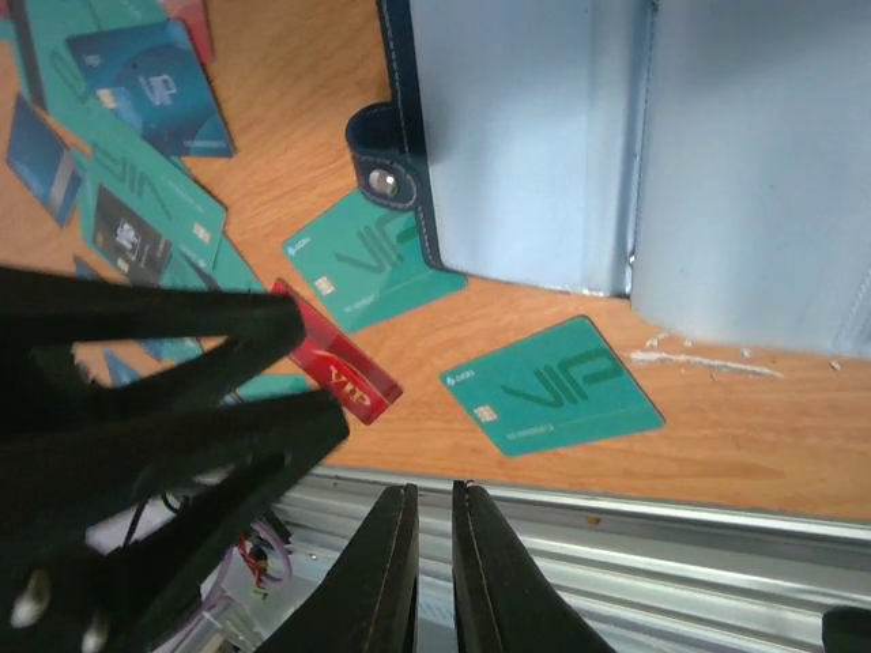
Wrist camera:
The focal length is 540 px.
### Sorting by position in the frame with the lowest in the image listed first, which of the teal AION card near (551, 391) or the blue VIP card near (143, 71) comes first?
the teal AION card

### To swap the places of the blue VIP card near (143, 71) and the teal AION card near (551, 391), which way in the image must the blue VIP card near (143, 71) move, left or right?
right

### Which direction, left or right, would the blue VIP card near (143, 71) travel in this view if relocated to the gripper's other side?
right

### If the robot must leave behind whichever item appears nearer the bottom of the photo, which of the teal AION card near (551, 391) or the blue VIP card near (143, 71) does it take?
the blue VIP card

